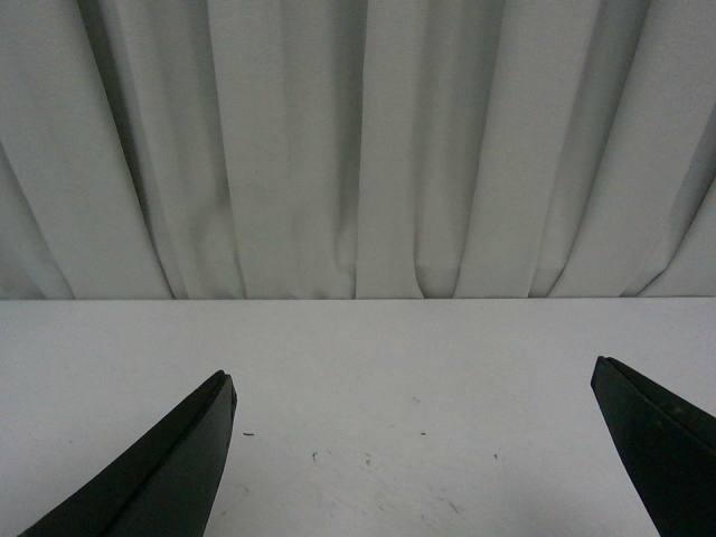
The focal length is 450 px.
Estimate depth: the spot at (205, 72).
~17.4 inches
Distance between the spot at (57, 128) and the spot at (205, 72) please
~6.7 inches
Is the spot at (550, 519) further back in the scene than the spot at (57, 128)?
No
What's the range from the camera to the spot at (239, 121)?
~17.6 inches
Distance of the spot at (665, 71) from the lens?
~16.1 inches
